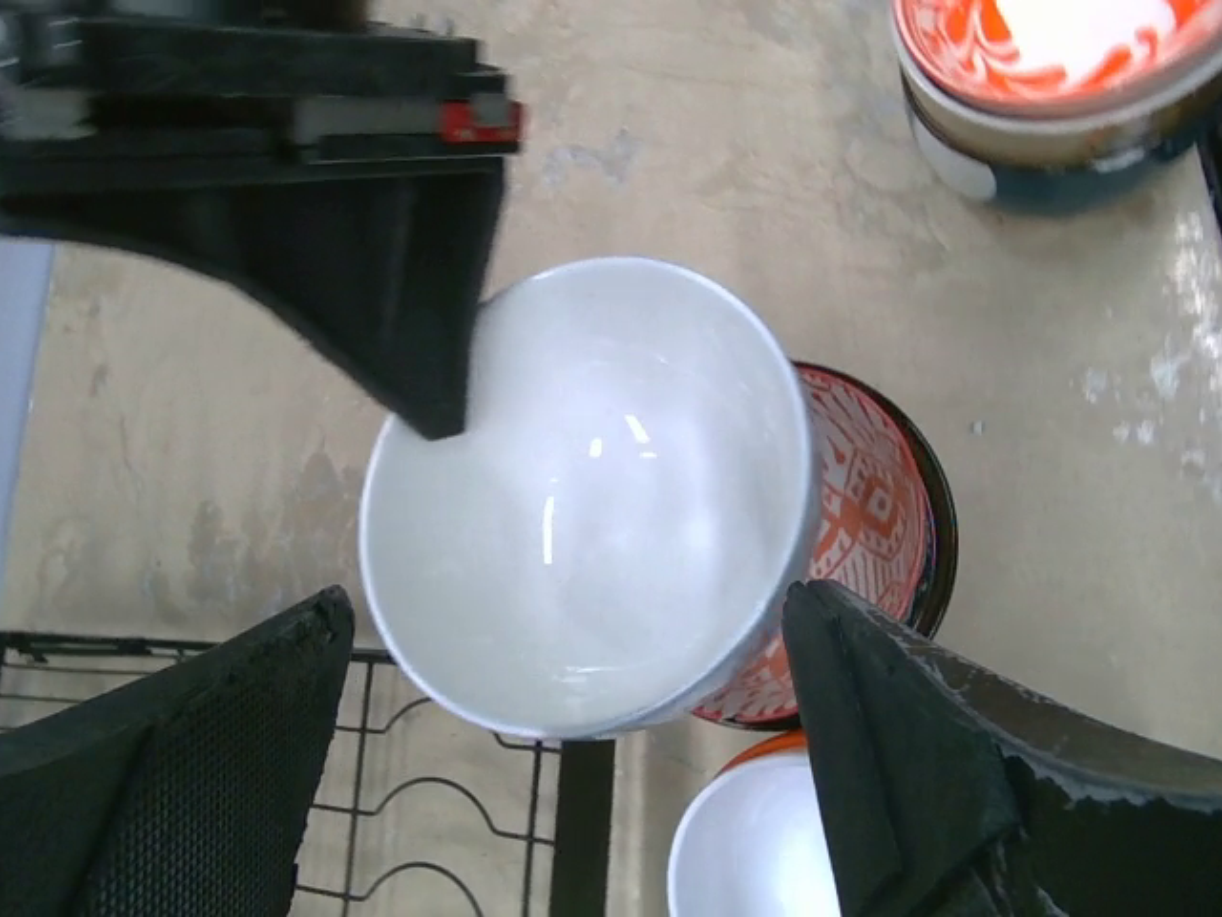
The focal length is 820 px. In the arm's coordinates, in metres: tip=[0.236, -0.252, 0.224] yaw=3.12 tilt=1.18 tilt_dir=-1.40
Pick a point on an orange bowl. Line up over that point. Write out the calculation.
Orange bowl: pixel (1033, 58)
Spot straight below the gripper: (696, 638)
Offset right in the picture ≈ 0.107 m
Offset up in the picture ≈ 0.212 m
Picture right, in the arm's axes = (cos(yaw), sin(yaw)) = (cos(3.12), sin(3.12)) = (-1.000, 0.022)
Picture up, in the arm's axes = (-sin(yaw), cos(yaw)) = (-0.022, -1.000)
Move = offset right × picture right + offset up × picture up = 0.107 × (-1.000, 0.022) + 0.212 × (-0.022, -1.000) = (-0.112, -0.210) m
Goal = tip + move = (0.236, -0.252) + (-0.112, -0.210) = (0.124, -0.462) m
Distance to move = √((-0.112)² + (-0.210)²) = 0.238 m
Already lined up (within 0.02 m)? 0.238 ≥ 0.02, so no
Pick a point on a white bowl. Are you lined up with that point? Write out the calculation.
White bowl: pixel (589, 533)
Spot straight below the gripper: (696, 638)
Offset right in the picture ≈ -0.032 m
Offset up in the picture ≈ 0.029 m
Picture right, in the arm's axes = (cos(yaw), sin(yaw)) = (cos(3.12), sin(3.12)) = (-1.000, 0.022)
Picture up, in the arm's axes = (-sin(yaw), cos(yaw)) = (-0.022, -1.000)
Move = offset right × picture right + offset up × picture up = -0.032 × (-1.000, 0.022) + 0.029 × (-0.022, -1.000) = (0.031, -0.030) m
Goal = tip + move = (0.236, -0.252) + (0.031, -0.030) = (0.267, -0.282) m
Distance to move = √(0.031² + (-0.030)²) = 0.043 m
Lined up (within 0.02 m)? 0.043 ≥ 0.02, so no
